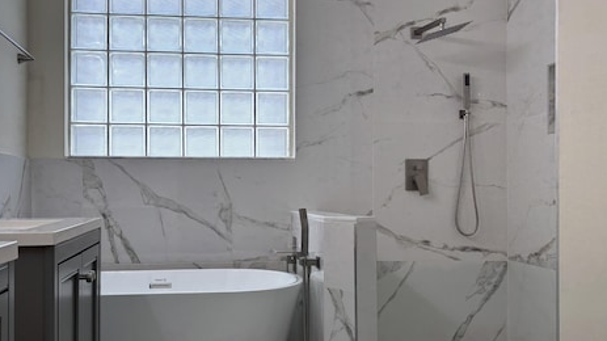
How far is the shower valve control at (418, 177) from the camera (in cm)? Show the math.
Edges: (421, 158), (421, 195)
True size ≈ 21.1 cm
Apparent size = 195 - 158 = 37 px
Focal length ≈ 620 px
Distance = focal length × true size / apparent size = 620 × 21.1 / 37 = 353.6 cm
